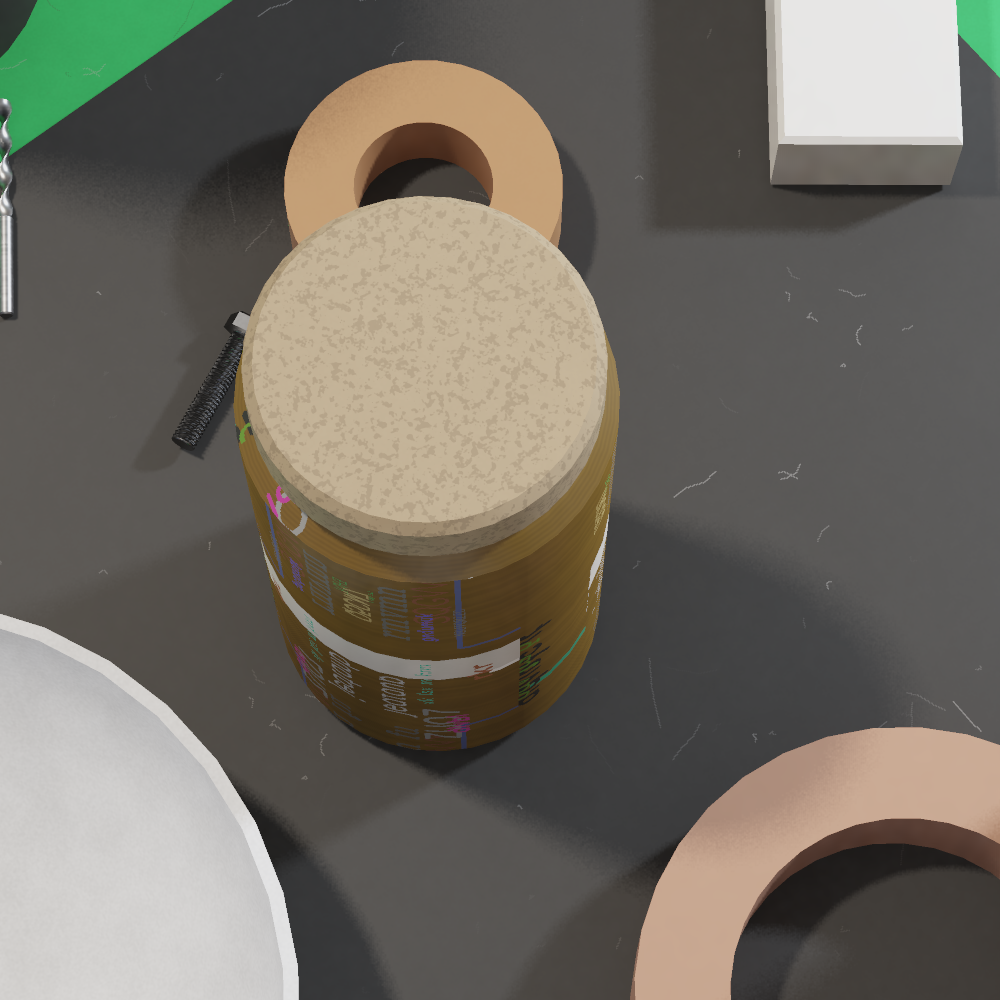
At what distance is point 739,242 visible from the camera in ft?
2.366

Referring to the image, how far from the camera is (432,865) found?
0.673 meters

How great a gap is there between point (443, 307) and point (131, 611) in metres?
0.165

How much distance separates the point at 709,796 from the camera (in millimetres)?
678

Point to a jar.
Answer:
[430, 467]

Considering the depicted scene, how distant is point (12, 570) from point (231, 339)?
0.238ft

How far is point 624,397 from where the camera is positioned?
70.8 centimetres

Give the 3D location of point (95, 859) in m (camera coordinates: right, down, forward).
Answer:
(-0.087, 0.077, 0.661)

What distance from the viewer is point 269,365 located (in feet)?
1.811

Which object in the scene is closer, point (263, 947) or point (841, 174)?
point (263, 947)

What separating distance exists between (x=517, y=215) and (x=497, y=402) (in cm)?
16.0

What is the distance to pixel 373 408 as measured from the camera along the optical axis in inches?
21.62

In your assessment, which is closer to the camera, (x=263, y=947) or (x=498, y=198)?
(x=263, y=947)

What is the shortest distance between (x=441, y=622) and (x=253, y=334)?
0.069 meters

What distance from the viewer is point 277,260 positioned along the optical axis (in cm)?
71.9

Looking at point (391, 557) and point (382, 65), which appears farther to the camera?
point (382, 65)

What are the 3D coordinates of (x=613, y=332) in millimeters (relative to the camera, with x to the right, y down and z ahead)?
(26, -39, 714)

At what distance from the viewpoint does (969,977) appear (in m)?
0.665
